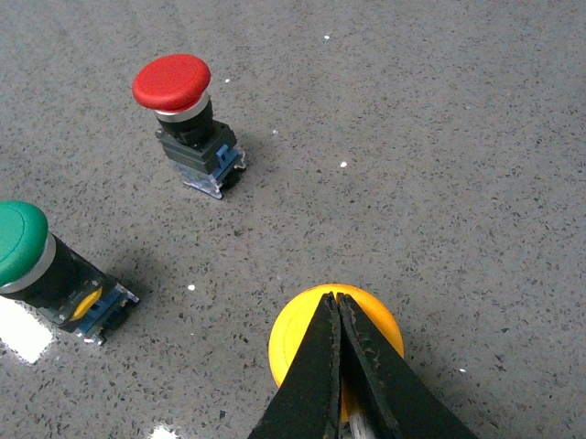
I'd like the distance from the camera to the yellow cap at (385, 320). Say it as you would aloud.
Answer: Eleven centimetres.
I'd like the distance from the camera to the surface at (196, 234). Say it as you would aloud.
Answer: Twenty-two centimetres.
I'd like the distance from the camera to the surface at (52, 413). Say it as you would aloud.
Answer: Seventeen centimetres.
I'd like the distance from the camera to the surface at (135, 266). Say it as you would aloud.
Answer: Twenty-one centimetres.
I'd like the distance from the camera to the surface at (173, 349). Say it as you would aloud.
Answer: Eighteen centimetres.
